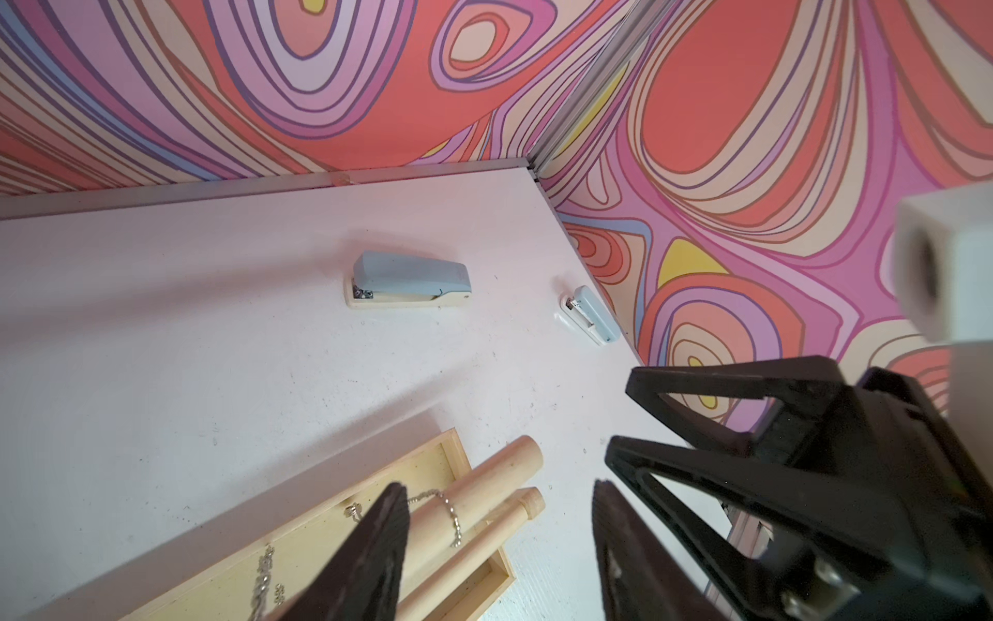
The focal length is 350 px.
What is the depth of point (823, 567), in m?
0.11
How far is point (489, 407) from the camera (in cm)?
44.3
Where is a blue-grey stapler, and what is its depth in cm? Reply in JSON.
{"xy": [394, 281], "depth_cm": 38.2}
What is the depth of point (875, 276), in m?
0.43
